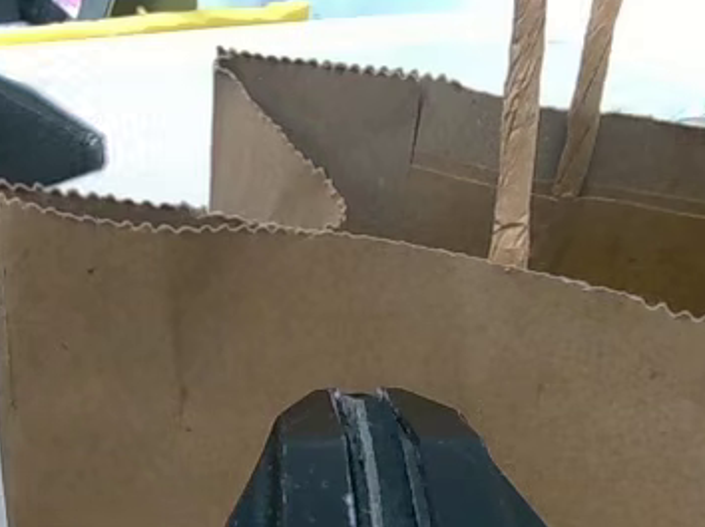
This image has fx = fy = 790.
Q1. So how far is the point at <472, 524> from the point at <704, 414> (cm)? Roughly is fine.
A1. 5

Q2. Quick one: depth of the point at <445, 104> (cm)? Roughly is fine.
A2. 19

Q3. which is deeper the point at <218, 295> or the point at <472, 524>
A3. point at <218, 295>

